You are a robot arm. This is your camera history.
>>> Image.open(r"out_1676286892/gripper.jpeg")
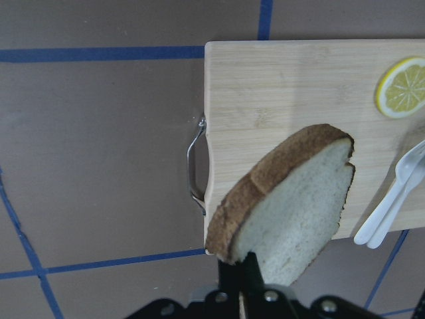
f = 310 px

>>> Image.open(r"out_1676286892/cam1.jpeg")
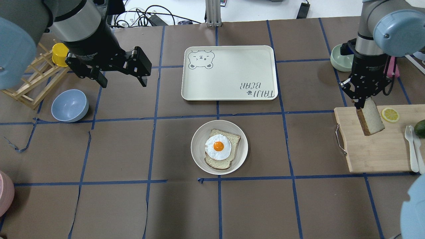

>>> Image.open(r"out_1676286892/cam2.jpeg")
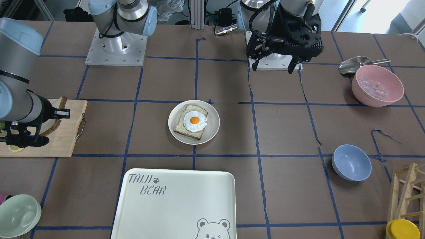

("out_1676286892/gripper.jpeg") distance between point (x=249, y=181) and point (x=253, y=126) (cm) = 12.8
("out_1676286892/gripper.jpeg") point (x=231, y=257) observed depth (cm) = 14.6
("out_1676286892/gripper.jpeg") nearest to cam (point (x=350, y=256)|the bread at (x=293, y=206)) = bread at (x=293, y=206)
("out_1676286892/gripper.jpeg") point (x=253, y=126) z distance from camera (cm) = 27.9
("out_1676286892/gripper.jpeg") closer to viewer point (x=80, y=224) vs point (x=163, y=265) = point (x=80, y=224)
